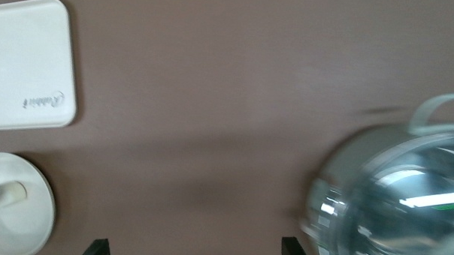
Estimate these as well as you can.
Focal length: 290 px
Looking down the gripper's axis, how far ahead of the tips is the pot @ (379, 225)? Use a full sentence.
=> Depth-wise, along the approach, the pot lies in front of the fingers by 7.9 in.
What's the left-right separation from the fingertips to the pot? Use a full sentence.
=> To line the gripper up with the pot, it needs to move 8.9 in to the right.
